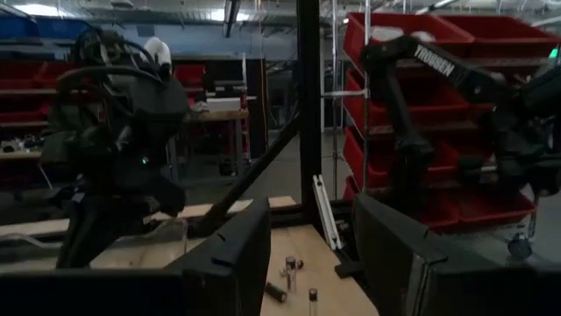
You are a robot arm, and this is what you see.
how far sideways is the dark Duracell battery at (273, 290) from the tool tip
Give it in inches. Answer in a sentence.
That's 0.9 inches left.
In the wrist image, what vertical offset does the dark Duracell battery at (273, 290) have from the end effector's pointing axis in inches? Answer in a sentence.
Jog 9.8 inches down.
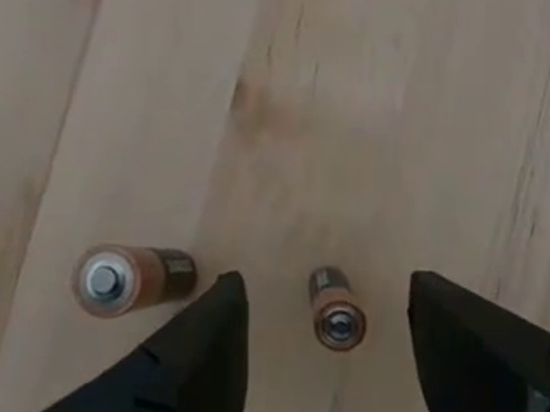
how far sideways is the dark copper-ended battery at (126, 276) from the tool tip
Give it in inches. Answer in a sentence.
That's 1.4 inches left.
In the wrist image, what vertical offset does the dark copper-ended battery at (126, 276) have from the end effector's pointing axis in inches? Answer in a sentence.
Jog 0.3 inches up.
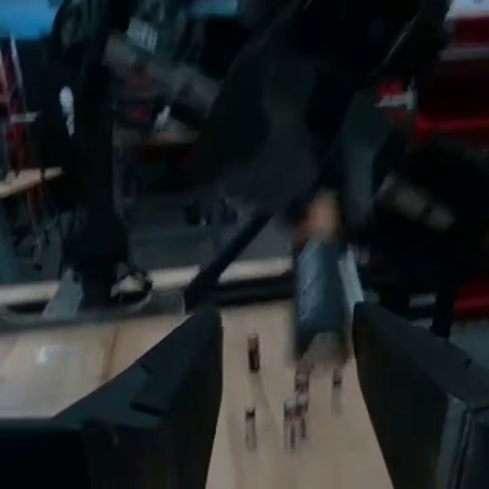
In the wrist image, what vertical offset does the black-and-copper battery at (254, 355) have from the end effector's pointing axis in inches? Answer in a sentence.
Jog 9.7 inches down.
